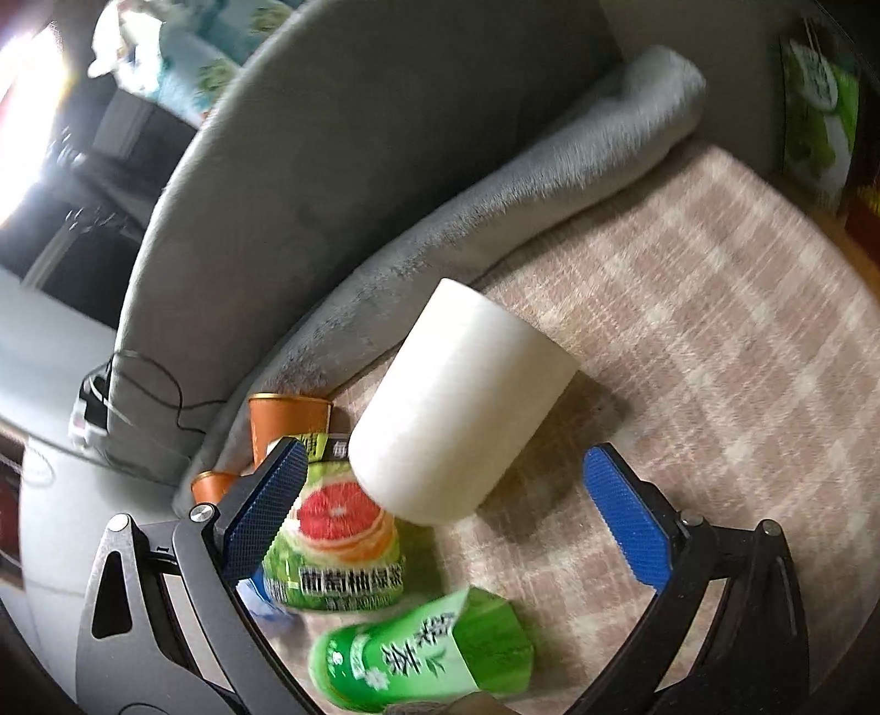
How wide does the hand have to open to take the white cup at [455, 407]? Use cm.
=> About 6.6 cm across.
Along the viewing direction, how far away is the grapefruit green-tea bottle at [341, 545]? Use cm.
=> It's about 13.7 cm away.
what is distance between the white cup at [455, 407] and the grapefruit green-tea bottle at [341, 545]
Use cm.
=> Roughly 9.1 cm in a straight line.
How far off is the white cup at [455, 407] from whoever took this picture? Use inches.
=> Maybe 4.8 in.
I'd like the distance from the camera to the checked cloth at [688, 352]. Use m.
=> Somewhere near 0.127 m.
